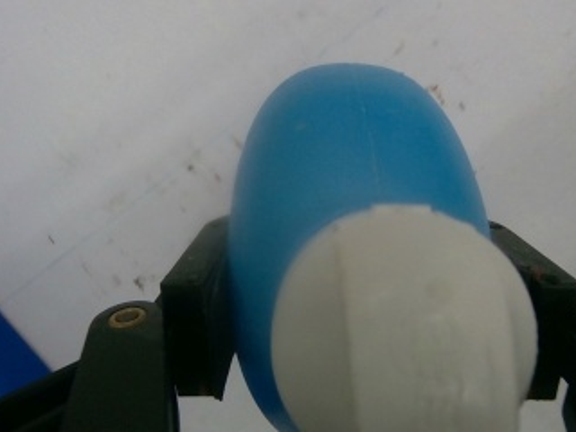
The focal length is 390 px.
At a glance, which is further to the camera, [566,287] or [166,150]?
[166,150]

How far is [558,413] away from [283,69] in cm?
27.6

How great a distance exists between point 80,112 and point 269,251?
0.213 meters

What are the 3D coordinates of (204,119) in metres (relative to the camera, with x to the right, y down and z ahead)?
(-0.049, -0.057, 0.236)

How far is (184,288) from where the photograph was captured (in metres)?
0.073

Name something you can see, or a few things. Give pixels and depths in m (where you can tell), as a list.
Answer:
- blue bottle (350, 170)
- white cap (404, 315): 0.051 m

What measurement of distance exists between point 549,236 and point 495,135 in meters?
0.072

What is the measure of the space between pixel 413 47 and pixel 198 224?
16.7cm

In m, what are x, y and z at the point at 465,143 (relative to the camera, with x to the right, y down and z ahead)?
(0.109, -0.045, 0.232)

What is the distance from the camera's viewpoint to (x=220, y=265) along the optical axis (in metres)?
0.083

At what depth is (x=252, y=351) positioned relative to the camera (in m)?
0.077

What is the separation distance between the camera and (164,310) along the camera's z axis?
7.4 centimetres

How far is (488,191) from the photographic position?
0.233 meters

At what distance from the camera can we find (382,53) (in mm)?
231

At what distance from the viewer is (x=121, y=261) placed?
0.241 metres

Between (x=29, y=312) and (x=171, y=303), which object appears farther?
(x=29, y=312)

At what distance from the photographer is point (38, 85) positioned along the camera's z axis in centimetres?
23.7
